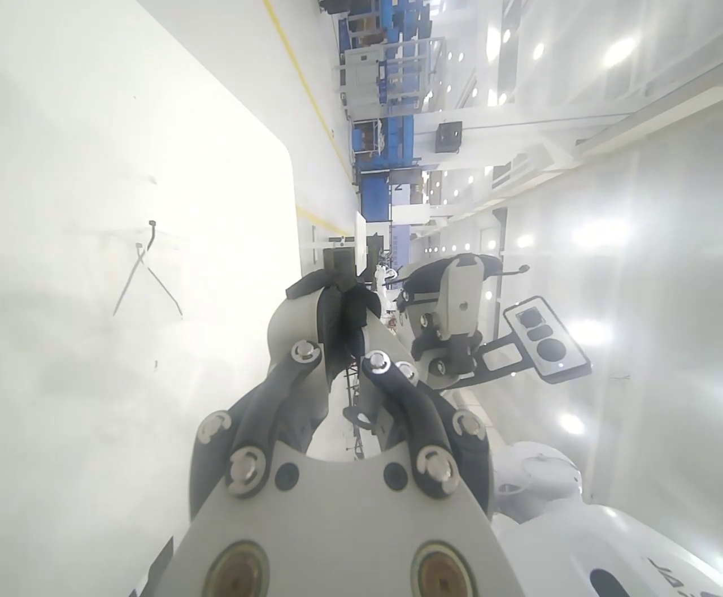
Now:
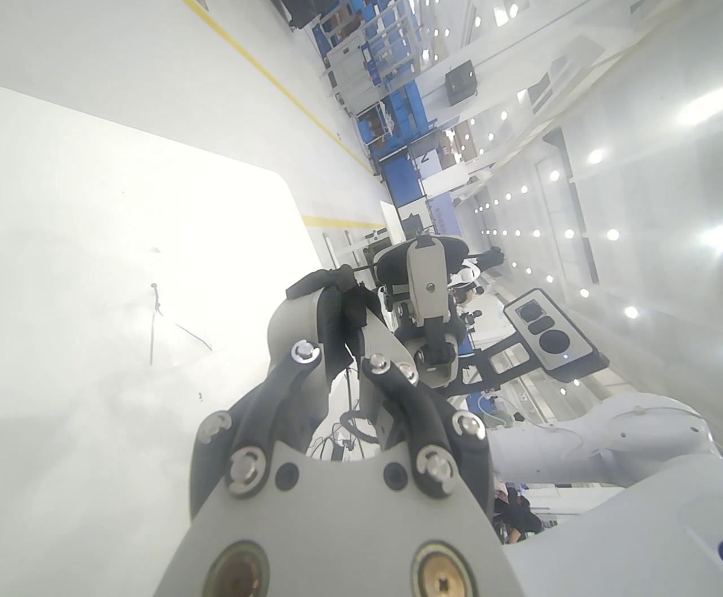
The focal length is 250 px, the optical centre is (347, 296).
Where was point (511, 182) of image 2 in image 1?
[459, 237]
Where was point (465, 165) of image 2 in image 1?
[429, 208]
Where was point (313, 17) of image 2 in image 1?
[344, 11]
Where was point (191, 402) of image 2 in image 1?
[147, 369]
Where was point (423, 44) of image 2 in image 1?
[430, 89]
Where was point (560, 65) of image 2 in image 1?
[521, 160]
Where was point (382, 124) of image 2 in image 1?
[374, 140]
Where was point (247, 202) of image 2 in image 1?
[253, 164]
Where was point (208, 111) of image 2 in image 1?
[210, 43]
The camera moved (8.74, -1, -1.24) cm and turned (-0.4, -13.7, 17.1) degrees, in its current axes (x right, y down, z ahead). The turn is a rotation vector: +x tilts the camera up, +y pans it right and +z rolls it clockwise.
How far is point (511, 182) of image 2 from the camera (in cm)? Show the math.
Match in image 1: (459, 237)
Lens distortion: small
With the camera's turn undone = (459, 237) rotated by (0.4, 13.7, -17.1) degrees = (513, 182)
Disparity in x = 513 - 511 = 2 px, too small to triangulate
Estimated depth ≈ 617.4 cm
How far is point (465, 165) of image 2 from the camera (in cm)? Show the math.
Match in image 1: (429, 208)
Lens distortion: small
With the camera's turn undone = (429, 208) rotated by (0.4, 13.7, -17.1) degrees = (467, 165)
Disparity in x = 467 - 465 = 2 px, too small to triangulate
Estimated depth ≈ 616.5 cm
